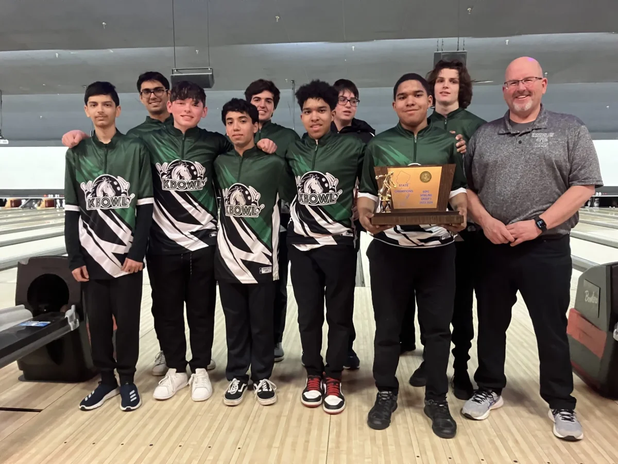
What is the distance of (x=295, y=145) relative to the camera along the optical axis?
194 centimetres

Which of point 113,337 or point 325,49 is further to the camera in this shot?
point 325,49

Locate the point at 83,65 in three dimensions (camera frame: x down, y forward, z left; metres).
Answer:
(-2.74, 7.25, 3.71)

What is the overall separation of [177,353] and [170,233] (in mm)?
576

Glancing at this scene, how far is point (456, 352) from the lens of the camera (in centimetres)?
201

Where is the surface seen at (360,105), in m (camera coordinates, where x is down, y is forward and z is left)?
(-2.94, 10.30, -1.21)

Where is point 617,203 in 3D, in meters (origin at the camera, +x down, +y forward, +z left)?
(-0.85, 13.28, -9.30)

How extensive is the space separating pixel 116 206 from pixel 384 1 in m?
4.18

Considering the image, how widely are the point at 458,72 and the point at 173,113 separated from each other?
1.26 m

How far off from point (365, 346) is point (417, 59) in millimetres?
5523

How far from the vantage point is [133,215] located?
73.9 inches

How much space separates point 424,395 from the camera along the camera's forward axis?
2.02 metres

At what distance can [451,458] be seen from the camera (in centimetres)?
154

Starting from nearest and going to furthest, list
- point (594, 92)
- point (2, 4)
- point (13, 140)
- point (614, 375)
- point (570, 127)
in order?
1. point (570, 127)
2. point (614, 375)
3. point (2, 4)
4. point (594, 92)
5. point (13, 140)

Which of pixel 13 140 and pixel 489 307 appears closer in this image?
pixel 489 307

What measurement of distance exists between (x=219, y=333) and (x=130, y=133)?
140 centimetres

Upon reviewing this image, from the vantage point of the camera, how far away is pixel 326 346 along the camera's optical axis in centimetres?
264

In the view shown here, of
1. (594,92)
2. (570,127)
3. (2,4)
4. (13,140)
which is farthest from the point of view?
(13,140)

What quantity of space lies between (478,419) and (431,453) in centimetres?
35

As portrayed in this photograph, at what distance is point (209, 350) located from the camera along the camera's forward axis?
6.85ft

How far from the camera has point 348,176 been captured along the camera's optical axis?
72.1 inches

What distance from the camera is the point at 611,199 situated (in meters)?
13.5

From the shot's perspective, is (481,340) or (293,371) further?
(293,371)
